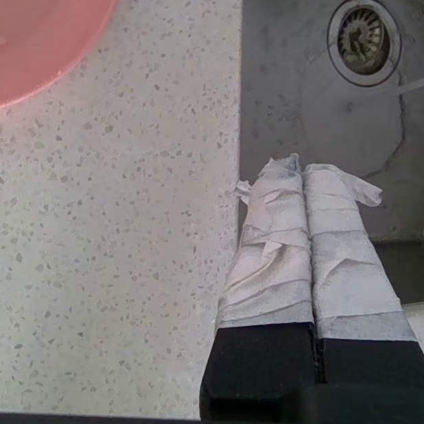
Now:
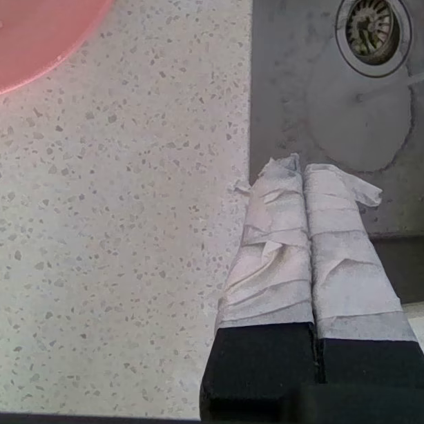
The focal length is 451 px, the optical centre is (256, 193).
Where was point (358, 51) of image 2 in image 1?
[349, 61]
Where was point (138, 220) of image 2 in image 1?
[133, 224]
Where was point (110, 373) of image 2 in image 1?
[106, 370]
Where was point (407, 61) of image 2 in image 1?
[397, 71]
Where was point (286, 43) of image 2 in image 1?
[279, 54]
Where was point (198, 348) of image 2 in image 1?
[190, 347]
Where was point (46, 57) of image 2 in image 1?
[47, 72]
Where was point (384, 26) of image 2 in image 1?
[374, 37]
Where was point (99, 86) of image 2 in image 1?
[97, 98]
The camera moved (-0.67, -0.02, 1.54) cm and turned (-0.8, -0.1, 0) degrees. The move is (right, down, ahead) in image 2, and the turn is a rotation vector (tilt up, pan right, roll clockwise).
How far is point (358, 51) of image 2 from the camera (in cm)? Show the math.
Same point in image 1: (349, 61)
Lens distortion: small
With the camera's turn undone = (349, 61) rotated by (0.8, 0.1, 0) degrees = (350, 54)
Disparity in x = 350 - 358 = -8 px, too small to triangulate
Depth ~ 57.7 cm
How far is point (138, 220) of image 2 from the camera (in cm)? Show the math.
Same point in image 1: (133, 224)
Lens distortion: small
With the camera's turn undone = (133, 224) rotated by (0.8, 0.1, 0) degrees = (134, 218)
Disparity in x = 134 - 138 = -4 px, too small to triangulate
Depth ~ 26.5 cm
